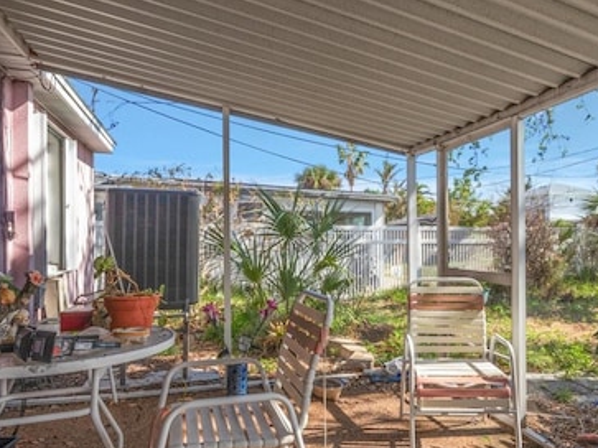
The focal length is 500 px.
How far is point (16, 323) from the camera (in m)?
2.385
